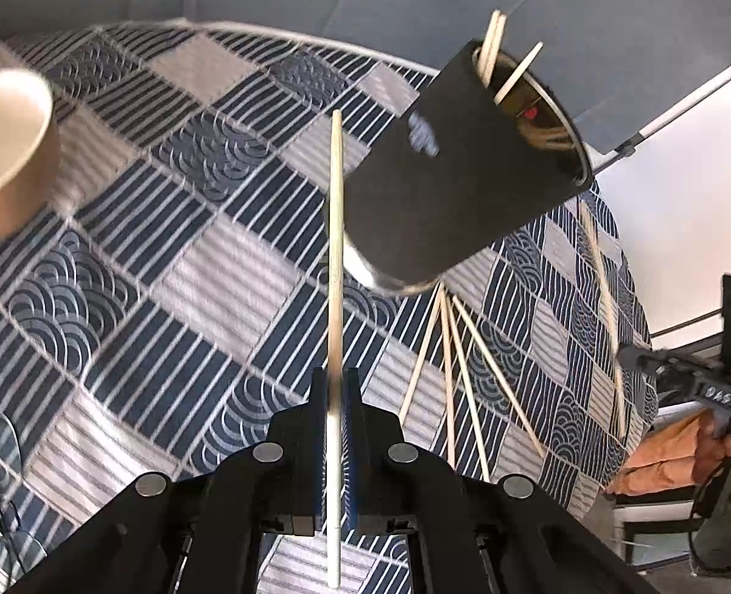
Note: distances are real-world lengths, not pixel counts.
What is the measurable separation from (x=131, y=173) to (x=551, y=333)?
43.8cm

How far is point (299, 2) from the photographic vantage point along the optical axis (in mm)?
292

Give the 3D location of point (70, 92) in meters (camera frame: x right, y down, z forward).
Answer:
(-0.234, -0.165, 0.198)

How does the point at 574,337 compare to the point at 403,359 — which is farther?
the point at 574,337

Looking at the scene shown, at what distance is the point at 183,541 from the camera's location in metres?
0.060

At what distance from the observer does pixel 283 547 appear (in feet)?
0.639

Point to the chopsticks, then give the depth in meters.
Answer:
[461, 370], 0.307 meters

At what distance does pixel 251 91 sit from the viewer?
28.7cm

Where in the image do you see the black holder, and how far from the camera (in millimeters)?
(461,182), 190 millimeters

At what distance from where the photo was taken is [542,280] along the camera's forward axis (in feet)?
1.353

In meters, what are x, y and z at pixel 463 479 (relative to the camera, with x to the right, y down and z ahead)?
(0.023, 0.041, 0.076)

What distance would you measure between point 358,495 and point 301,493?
0.48 inches

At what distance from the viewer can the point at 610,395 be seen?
45.0 centimetres

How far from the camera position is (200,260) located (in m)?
0.225

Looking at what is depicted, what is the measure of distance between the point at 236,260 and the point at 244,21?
270 mm

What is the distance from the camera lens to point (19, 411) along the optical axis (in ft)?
0.450

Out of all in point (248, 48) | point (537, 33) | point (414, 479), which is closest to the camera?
point (414, 479)

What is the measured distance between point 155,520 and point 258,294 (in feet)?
0.637

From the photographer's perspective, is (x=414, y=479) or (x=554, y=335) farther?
(x=554, y=335)

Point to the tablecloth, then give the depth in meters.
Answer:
(210, 280), 0.225 meters
